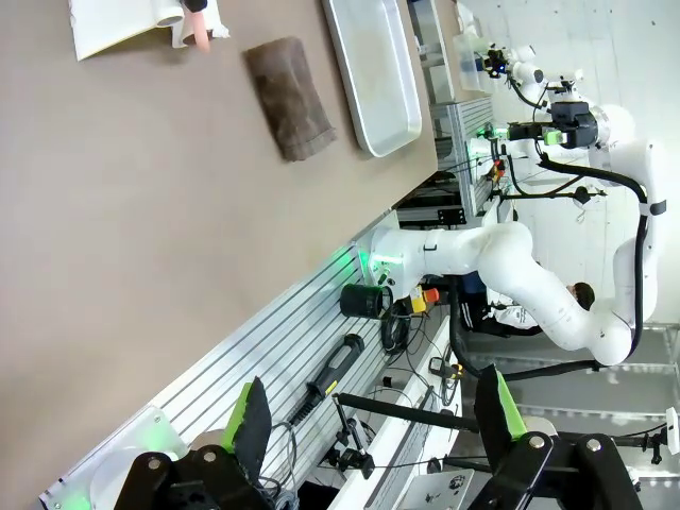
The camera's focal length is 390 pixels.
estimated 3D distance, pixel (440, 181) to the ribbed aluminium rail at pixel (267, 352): 1.605 m
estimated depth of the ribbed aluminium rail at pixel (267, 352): 0.688 m
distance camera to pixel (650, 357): 2.857 m
